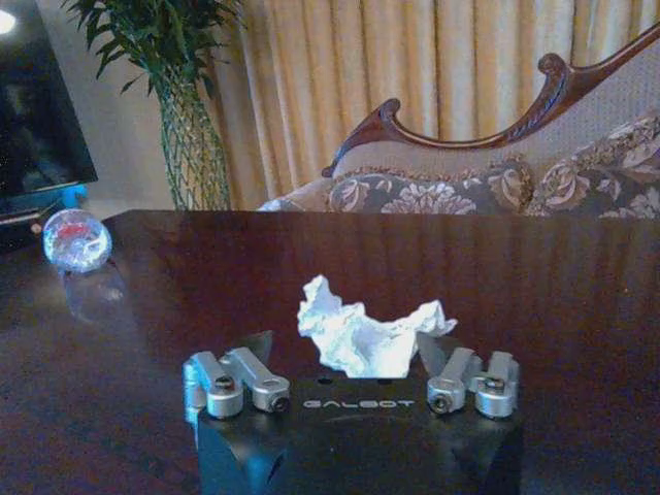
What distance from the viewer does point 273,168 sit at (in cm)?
258.6

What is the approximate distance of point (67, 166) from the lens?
6.752 ft

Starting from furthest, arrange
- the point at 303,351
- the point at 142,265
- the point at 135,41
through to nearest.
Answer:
the point at 135,41
the point at 142,265
the point at 303,351

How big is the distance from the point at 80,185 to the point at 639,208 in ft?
8.531

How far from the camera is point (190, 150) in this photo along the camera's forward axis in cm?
207.5

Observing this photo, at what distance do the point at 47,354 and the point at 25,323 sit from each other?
0.078 metres

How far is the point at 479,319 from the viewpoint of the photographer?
0.257m

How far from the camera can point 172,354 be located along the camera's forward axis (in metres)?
0.276

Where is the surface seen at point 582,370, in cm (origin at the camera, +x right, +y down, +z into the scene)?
(12.9, 6.1, 20.2)

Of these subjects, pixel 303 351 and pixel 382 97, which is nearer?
pixel 303 351

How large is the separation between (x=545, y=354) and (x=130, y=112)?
9.451 feet

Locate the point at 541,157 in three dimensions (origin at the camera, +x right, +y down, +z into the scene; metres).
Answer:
(0.731, -0.315, 1.359)

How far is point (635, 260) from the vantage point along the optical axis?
0.977ft

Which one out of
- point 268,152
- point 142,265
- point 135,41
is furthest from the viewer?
point 268,152

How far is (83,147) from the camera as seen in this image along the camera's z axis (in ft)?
6.820

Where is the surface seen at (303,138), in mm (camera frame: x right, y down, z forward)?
(-135, -669, 2424)

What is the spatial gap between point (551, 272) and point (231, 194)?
105.76 inches

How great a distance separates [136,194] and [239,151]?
741mm

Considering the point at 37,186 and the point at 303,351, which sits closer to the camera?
the point at 303,351

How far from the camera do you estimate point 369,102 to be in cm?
216.3

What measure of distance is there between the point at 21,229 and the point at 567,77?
7.945ft

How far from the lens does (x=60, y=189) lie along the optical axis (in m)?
2.191

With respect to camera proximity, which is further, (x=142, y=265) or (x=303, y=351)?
(x=142, y=265)
